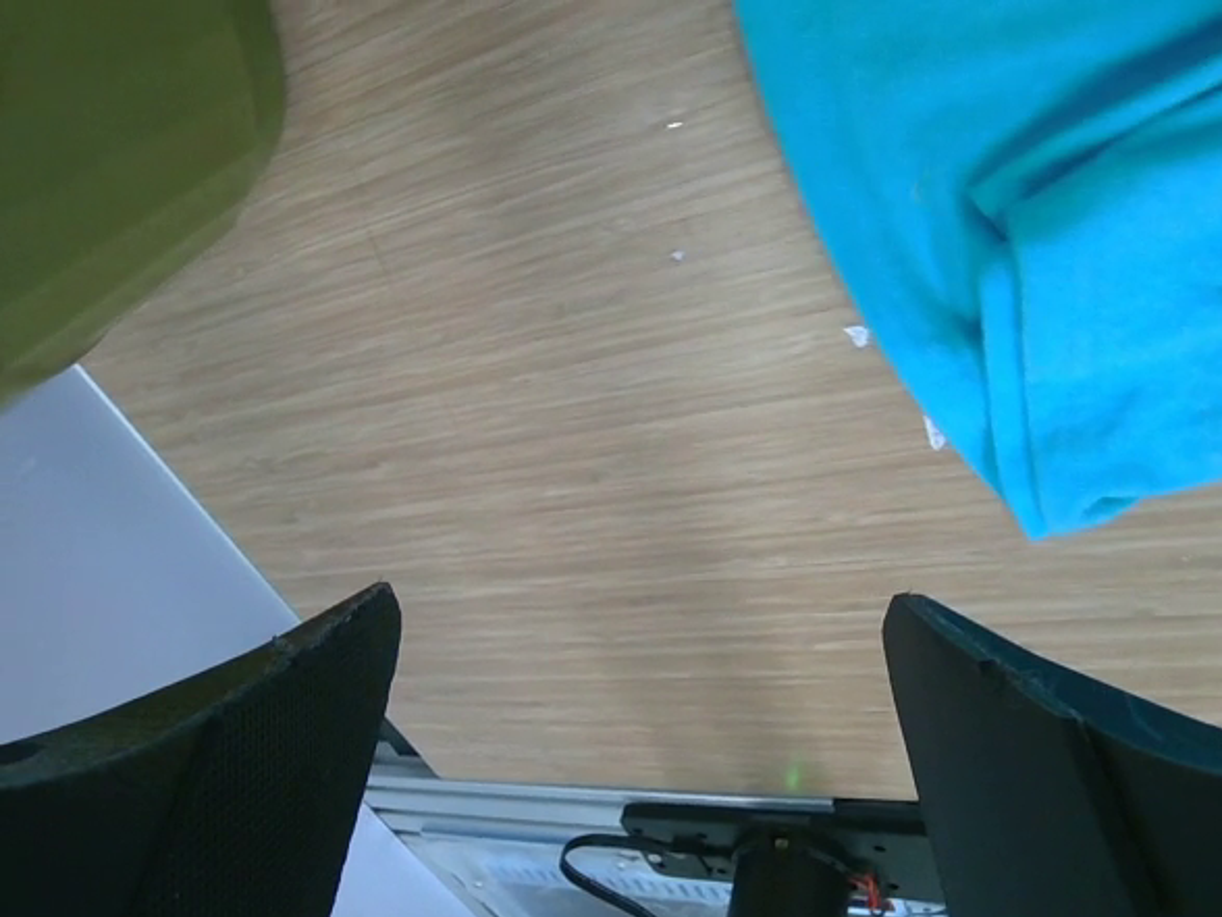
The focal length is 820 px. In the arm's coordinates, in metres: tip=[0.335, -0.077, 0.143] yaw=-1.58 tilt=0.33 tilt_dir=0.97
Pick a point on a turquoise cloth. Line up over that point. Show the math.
Turquoise cloth: pixel (1069, 198)
Going straight down, the gripper lands at: (768, 296)
Offset right in the image ~ 0.071 m
Offset up in the image ~ 0.044 m
Image right, in the arm's axes = (cos(yaw), sin(yaw)) = (cos(-1.58), sin(-1.58)) = (-0.009, -1.000)
Image up, in the arm's axes = (-sin(yaw), cos(yaw)) = (1.000, -0.009)
Move = offset right * image right + offset up * image up = 0.071 * (-0.009, -1.000) + 0.044 * (1.000, -0.009) = (0.043, -0.071) m
Target = tip + move = (0.335, -0.077) + (0.043, -0.071) = (0.378, -0.148) m
Length of the move = sqrt(0.043**2 + (-0.071)**2) = 0.083 m
Lined up to begin with (within 0.02 m)? 0.083 >= 0.02, so no
